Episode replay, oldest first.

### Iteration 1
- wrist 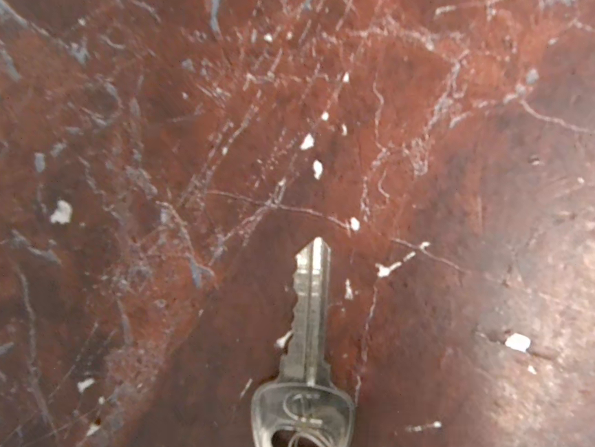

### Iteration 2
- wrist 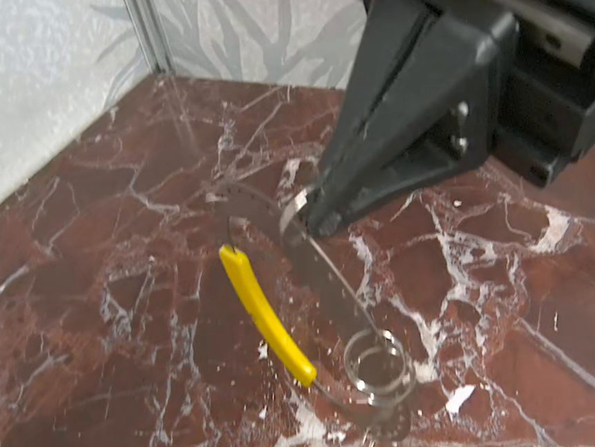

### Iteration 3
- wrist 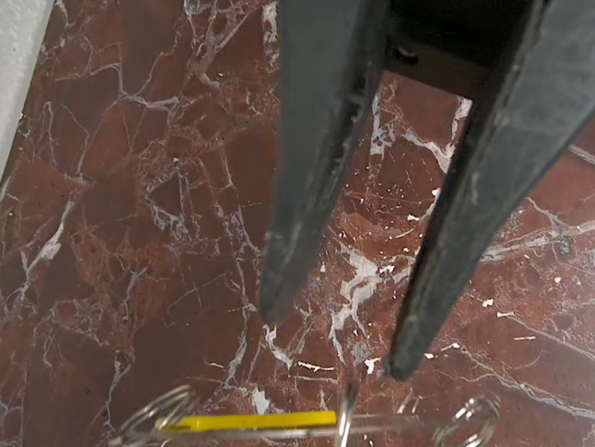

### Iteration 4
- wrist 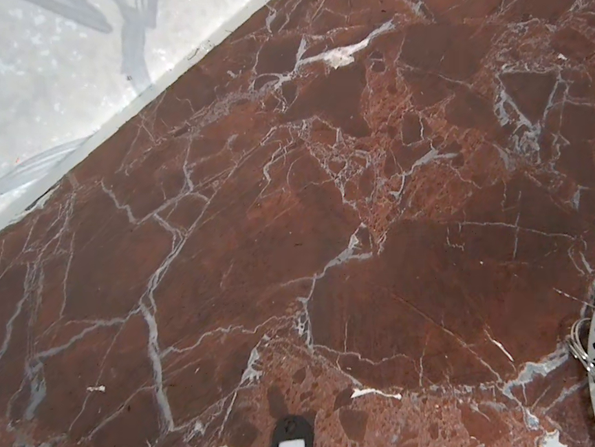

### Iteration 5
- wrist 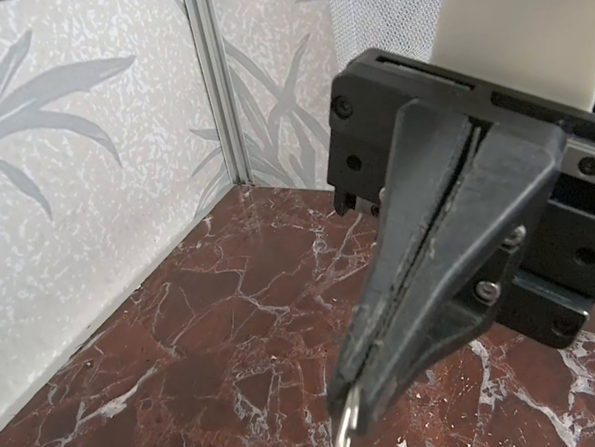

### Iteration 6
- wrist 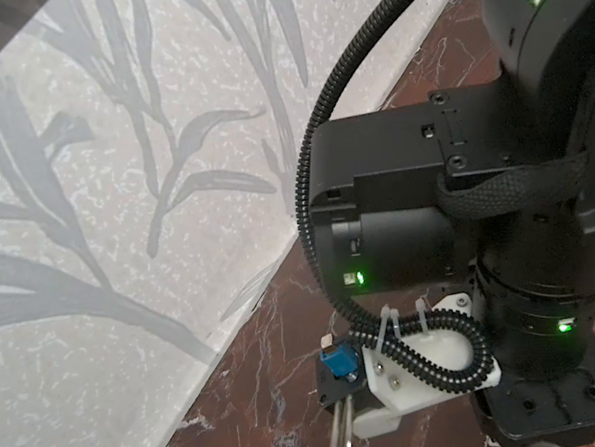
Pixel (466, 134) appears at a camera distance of 0.16 meters.
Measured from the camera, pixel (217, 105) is 0.56 meters away.
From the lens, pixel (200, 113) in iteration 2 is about 0.68 meters away.
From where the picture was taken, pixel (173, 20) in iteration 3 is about 0.58 meters away.
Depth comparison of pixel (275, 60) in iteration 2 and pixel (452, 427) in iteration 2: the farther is pixel (275, 60) in iteration 2.
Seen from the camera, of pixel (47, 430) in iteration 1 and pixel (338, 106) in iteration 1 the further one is pixel (47, 430) in iteration 1.
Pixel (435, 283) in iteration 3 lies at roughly 0.08 meters from the camera.
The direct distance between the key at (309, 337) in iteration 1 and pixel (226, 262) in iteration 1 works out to 0.03 meters.
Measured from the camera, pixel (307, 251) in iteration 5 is 0.65 meters away.
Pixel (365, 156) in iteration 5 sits 0.16 meters from the camera.
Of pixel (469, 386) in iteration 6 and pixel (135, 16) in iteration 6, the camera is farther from pixel (135, 16) in iteration 6.
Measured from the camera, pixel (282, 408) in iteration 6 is 0.46 meters away.
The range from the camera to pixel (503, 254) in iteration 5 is 0.13 meters.
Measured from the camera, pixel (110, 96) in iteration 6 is 0.50 meters away.
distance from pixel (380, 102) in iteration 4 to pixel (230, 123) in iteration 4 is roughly 0.12 meters
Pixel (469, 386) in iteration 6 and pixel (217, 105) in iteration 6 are 0.45 meters apart.
